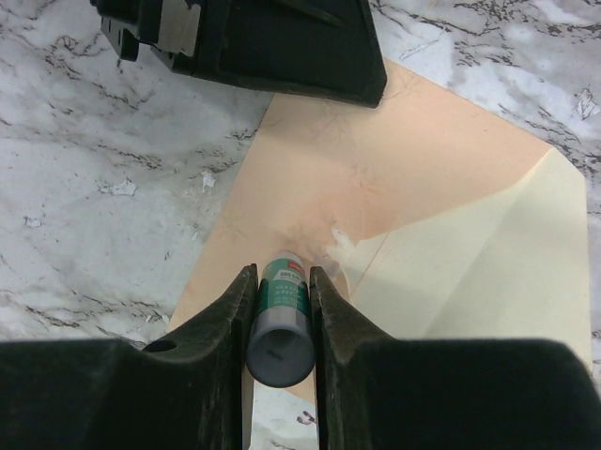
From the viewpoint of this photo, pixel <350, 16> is 12 cm away.
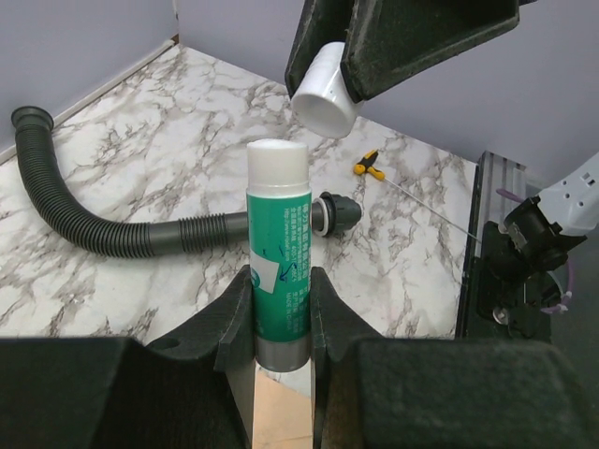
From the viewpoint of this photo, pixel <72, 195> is 50 cm away.
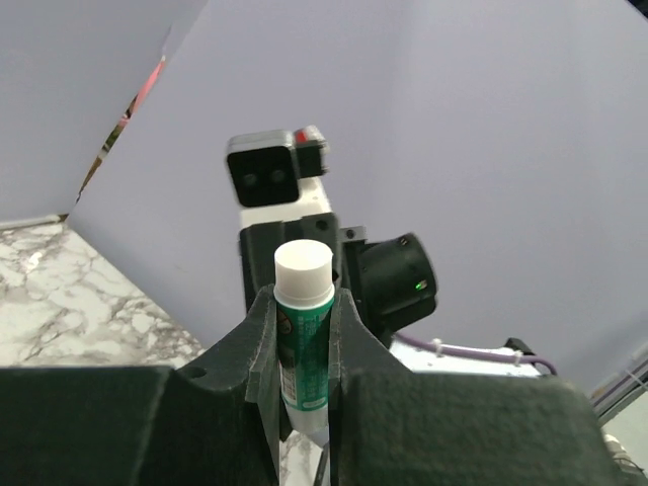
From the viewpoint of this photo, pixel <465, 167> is 71 cm away.
